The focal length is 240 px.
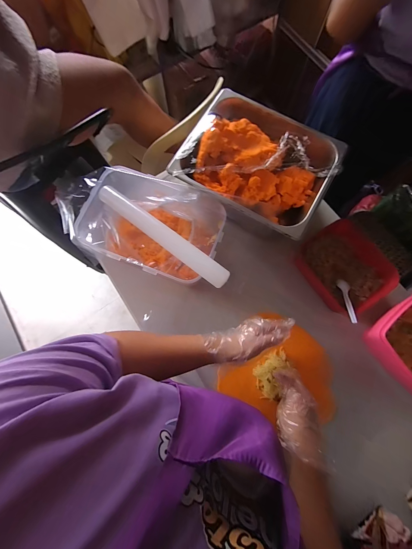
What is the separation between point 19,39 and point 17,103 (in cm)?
13.2

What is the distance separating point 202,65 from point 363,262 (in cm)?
132.7

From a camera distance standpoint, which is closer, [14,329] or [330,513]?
[330,513]

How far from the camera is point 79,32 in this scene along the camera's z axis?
98.2cm

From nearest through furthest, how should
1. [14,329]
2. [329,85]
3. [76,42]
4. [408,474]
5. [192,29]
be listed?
[408,474] < [329,85] < [192,29] < [76,42] < [14,329]

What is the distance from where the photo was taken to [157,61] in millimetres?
1088

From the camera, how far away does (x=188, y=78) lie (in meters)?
1.240

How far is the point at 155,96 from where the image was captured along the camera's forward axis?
1.352m

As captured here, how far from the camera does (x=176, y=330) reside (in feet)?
1.964

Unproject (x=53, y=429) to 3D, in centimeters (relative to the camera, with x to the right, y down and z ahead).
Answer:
(-10.4, 10.6, 16.4)

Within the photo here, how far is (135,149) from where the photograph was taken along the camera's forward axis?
3.838 feet

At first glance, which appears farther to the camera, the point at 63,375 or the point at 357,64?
the point at 357,64

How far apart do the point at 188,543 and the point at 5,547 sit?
0.116 meters

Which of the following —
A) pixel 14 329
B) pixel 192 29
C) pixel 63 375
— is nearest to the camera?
pixel 63 375

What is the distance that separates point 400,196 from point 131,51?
132.7cm

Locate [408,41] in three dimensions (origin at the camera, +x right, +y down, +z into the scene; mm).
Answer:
(401, -461, 476)

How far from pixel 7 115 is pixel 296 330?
0.837m

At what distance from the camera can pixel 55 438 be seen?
0.534 ft

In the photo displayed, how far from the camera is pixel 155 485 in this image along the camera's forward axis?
182 millimetres

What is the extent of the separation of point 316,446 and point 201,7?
1370mm

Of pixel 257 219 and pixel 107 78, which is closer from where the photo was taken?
pixel 257 219

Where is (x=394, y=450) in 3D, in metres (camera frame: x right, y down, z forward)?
(0.402, 0.376, 0.514)

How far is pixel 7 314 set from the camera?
1303 millimetres
